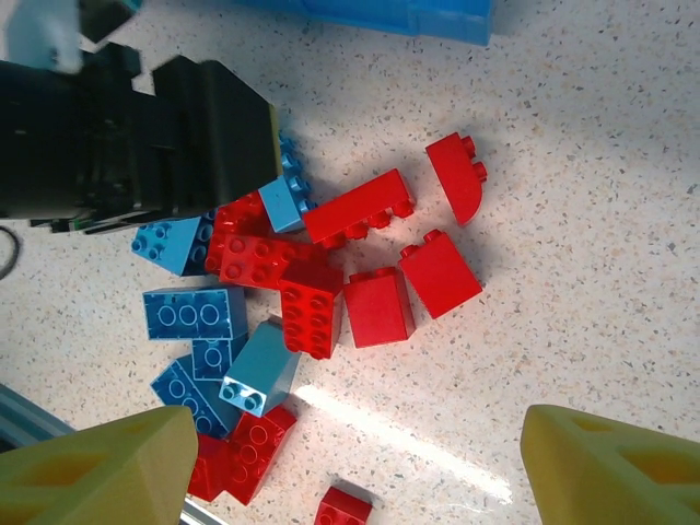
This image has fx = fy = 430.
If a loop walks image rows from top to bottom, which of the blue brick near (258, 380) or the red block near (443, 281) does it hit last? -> the blue brick
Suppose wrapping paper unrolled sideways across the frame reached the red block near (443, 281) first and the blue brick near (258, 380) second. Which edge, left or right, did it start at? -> right
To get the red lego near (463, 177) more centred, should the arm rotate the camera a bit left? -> no
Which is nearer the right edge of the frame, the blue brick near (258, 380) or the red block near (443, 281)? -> the red block
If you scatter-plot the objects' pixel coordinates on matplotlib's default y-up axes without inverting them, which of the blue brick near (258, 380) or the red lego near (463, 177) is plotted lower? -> the red lego
